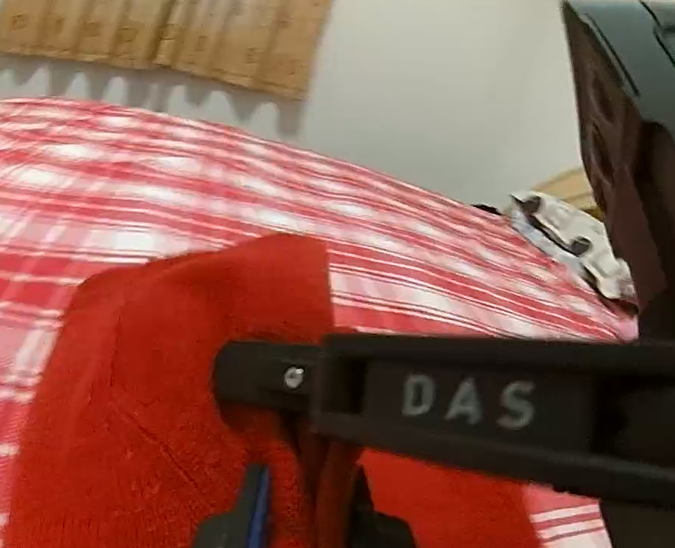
Q1. Given the red knitted garment near column 140, row 437 and point column 332, row 75, return the one farther from the camera.
A1. Point column 332, row 75.

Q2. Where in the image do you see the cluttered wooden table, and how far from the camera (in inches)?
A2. Not in view.

Q3. What's the depth of point column 73, row 234 in this frame (inches)?
A3. 14.7 inches.

Q4. Could you estimate how far point column 230, row 408 is from the camera (inches)?
A4. 4.3 inches.

